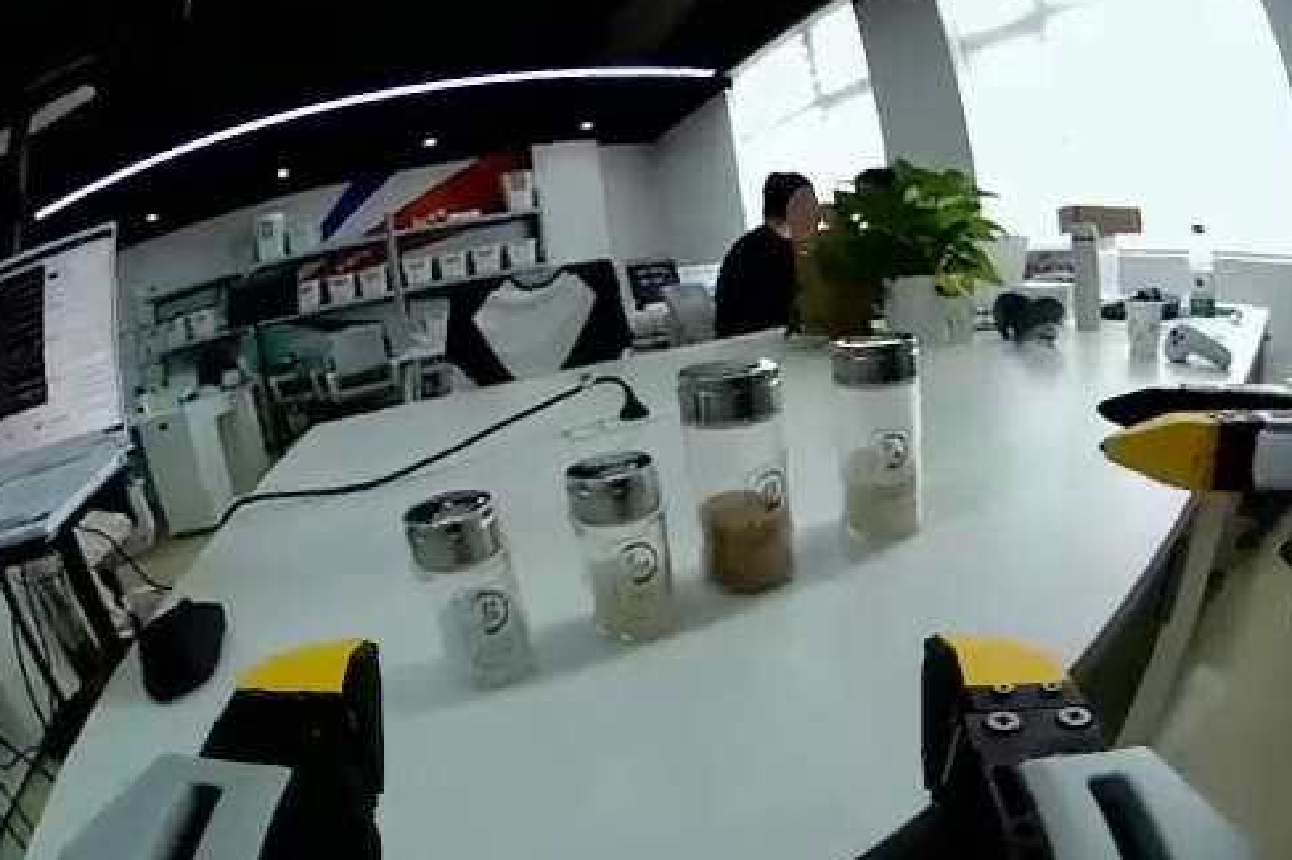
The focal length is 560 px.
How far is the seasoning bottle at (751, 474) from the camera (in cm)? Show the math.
Real span ≈ 5.0 cm
Opposite edges: (691, 480), (785, 472)
Apparent span = √((785 - 691)² + (480 - 472)²) = 94 px
Depth = focal length × real span / apparent span = 560 × 5.0 / 94 = 29.8 cm
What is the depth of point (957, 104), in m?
2.242
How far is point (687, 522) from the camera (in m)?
0.402
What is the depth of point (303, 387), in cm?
401.7
